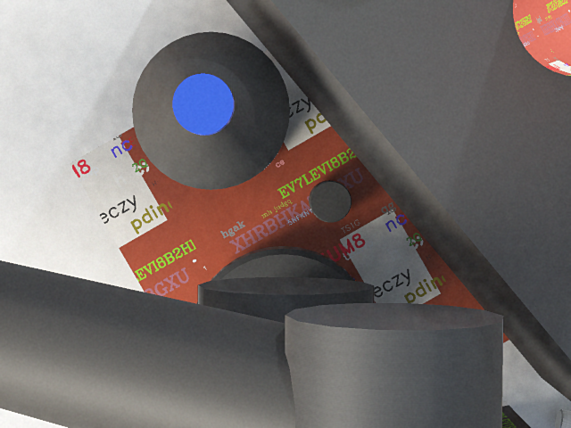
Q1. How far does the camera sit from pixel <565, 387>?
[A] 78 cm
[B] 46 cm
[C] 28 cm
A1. A

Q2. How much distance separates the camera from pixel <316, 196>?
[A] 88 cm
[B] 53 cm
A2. A

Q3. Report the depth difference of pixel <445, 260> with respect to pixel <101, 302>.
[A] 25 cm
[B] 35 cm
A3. A

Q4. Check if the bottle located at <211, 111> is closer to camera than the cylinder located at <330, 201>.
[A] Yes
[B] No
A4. A

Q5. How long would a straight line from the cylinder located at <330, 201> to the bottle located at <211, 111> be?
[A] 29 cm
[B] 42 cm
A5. A

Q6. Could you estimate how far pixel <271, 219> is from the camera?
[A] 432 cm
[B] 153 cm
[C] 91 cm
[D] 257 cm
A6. C

